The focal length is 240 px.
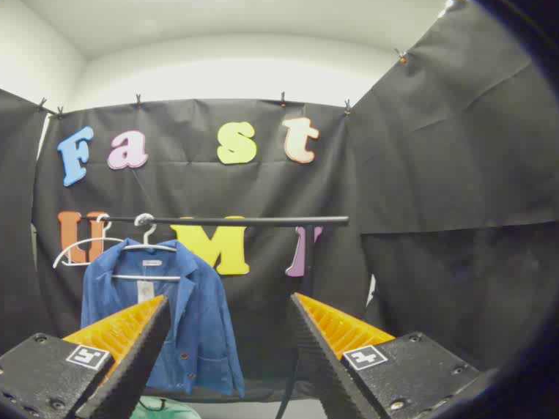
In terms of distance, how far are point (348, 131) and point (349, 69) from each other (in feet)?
4.107

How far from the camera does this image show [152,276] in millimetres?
537

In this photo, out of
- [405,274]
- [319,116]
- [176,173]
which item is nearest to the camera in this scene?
[405,274]

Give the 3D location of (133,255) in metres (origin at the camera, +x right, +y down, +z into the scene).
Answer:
(-0.385, 0.145, 0.529)

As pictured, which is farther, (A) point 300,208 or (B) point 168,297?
(A) point 300,208

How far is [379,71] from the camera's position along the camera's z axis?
194.2cm

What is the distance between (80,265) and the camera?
781 mm

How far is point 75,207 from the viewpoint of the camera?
838 mm

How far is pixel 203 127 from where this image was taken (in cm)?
109.5

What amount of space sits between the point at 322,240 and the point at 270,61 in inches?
68.94

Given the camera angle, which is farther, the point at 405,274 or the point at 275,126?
the point at 275,126

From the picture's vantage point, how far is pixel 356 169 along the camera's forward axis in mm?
1183

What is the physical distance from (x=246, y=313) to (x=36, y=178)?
4.697 ft

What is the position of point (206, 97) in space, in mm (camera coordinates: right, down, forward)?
(-385, -732, 1145)

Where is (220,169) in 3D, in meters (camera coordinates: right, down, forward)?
(-0.279, -0.220, 1.090)

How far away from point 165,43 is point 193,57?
1.492 ft

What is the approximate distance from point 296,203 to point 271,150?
1.087ft

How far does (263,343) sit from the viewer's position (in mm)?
1050

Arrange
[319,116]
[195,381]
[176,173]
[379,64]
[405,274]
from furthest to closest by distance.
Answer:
1. [379,64]
2. [319,116]
3. [176,173]
4. [405,274]
5. [195,381]

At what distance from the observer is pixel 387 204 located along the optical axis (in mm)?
955

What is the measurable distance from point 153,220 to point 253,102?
3.258ft

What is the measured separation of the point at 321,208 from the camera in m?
1.147

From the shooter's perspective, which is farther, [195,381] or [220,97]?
[220,97]
